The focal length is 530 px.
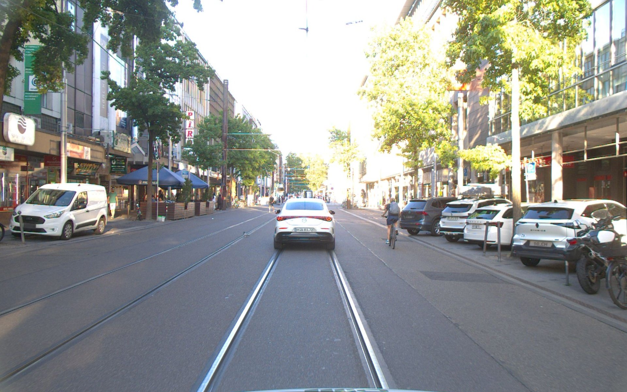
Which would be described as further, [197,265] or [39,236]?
[39,236]

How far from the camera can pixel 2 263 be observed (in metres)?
12.2

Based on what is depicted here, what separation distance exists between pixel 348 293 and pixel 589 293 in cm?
440

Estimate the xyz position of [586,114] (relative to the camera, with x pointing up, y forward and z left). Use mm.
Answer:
(2537, 17978, -9151)

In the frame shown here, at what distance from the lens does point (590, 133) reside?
20746 mm

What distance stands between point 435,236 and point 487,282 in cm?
1253

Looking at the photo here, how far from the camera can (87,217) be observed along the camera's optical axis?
19096 mm

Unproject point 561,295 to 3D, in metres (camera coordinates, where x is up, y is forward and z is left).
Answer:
(-1.72, 9.23, -4.25)

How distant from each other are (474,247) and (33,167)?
20371 millimetres

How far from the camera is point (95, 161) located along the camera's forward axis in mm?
26677

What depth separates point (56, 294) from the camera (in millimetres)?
8198

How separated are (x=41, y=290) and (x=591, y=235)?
9.61 m

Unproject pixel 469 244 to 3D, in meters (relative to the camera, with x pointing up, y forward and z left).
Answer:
(-1.79, 19.15, -5.48)

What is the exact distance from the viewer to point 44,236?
17177 mm

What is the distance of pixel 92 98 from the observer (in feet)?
106

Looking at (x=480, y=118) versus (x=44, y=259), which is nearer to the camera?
(x=44, y=259)

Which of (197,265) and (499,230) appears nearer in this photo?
(197,265)

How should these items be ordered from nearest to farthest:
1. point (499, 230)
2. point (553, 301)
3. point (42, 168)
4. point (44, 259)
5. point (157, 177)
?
point (553, 301) → point (44, 259) → point (499, 230) → point (42, 168) → point (157, 177)

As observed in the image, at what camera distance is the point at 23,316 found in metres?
6.78

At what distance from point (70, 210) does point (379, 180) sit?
53.8m

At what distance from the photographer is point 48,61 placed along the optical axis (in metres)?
16.7

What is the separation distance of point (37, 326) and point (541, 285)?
8.79m

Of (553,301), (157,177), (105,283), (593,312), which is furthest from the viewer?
(157,177)
